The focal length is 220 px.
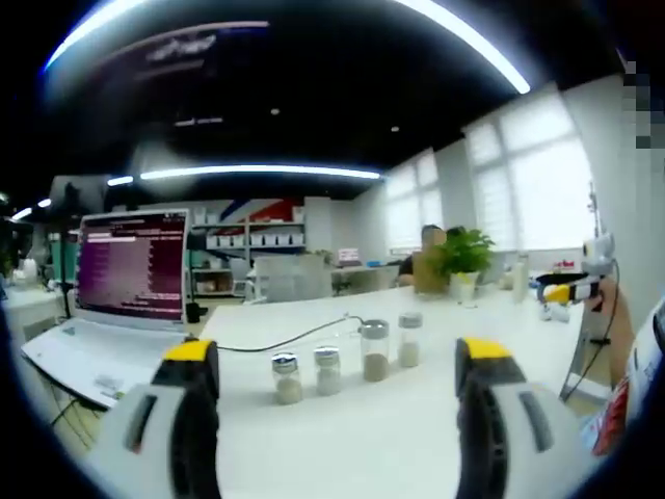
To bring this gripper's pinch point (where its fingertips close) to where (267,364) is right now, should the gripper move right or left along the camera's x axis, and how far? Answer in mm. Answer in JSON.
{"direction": "left", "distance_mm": 167}

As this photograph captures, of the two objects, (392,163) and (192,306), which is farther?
(392,163)

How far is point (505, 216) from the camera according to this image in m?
2.006

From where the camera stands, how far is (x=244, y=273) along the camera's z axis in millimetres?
3341

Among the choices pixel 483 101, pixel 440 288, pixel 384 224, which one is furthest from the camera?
pixel 384 224

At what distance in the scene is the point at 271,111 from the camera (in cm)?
209.8

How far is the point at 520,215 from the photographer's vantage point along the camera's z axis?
5.921ft

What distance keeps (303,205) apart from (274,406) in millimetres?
5503

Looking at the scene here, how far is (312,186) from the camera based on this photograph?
5437 millimetres

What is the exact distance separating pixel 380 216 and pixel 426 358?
4.547m

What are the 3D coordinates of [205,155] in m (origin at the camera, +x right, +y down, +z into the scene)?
(-2.294, -1.576, 2.989)

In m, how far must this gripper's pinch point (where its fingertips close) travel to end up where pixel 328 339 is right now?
0.541

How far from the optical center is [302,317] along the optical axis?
0.855 m

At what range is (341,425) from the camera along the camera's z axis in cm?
24.6

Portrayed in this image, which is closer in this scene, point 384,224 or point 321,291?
point 321,291

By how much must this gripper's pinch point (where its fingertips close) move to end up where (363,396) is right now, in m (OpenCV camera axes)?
(0.048, 0.221, 0.198)

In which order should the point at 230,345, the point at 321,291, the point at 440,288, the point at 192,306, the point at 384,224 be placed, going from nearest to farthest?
the point at 230,345, the point at 440,288, the point at 321,291, the point at 192,306, the point at 384,224

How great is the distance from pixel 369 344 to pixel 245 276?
3.359 meters

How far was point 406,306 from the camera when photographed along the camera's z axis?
3.102 feet

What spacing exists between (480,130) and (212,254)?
5.892 meters

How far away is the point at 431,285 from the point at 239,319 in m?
1.017

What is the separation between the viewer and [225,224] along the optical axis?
4.792 meters

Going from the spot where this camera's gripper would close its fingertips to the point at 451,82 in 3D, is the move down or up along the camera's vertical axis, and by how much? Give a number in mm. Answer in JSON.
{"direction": "up", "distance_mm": 1910}

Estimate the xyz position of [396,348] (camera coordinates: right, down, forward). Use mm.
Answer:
(155, 270, 515)

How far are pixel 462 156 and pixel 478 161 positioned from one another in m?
0.297

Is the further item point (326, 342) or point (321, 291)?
point (321, 291)

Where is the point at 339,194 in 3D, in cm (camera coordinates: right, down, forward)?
(3.4, -142.3, 584.0)
